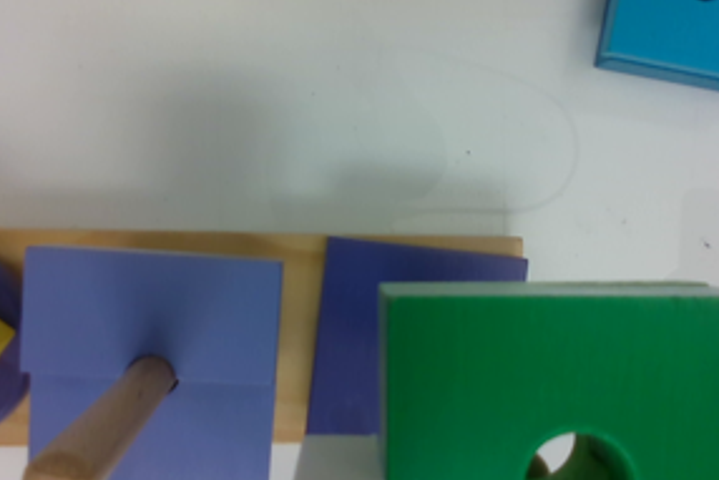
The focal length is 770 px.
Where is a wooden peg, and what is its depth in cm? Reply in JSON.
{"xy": [94, 441], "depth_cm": 15.9}
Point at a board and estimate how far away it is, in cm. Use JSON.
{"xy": [297, 335], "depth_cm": 30.9}
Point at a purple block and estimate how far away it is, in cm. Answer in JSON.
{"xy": [353, 335], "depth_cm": 29.9}
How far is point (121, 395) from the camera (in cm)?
19.2
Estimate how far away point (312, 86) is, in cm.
32.3
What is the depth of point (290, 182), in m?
0.324
